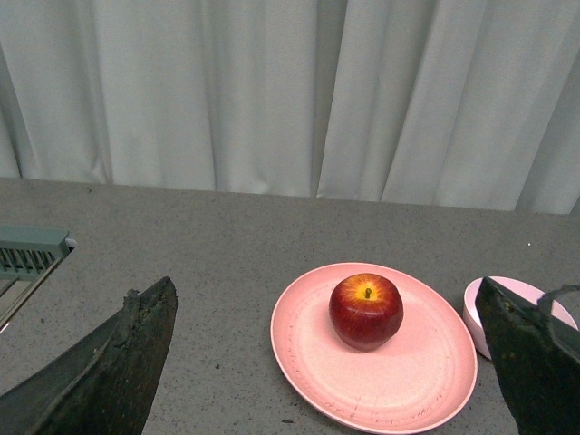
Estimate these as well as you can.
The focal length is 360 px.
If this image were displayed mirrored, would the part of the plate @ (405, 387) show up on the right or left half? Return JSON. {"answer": "left"}
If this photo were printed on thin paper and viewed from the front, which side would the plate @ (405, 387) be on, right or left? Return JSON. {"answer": "right"}
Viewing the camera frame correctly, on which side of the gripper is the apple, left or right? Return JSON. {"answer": "right"}
